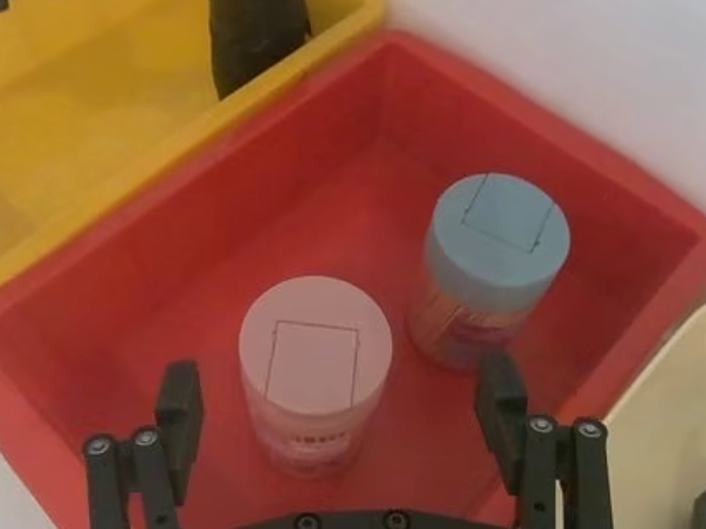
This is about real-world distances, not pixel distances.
Measure how far point (419, 157) and point (333, 438) are from each other.
=> Around 17.8 cm.
Which one is more in the foreground, point (149, 452) or point (677, 397)?
=> Point (149, 452).
Estimate depth: point (419, 157).
=> Around 34.7 cm.
Depth order question: does point (333, 438) come after point (113, 280) going away from the camera?
=> No.
What's the distance to point (328, 485) from the camera position?
=> Around 26.4 cm.
How far from the camera would you say point (205, 505) is?
=> Around 25.9 cm.
How far are point (677, 397) and point (149, 452) from each other?
=> Around 23.0 cm.
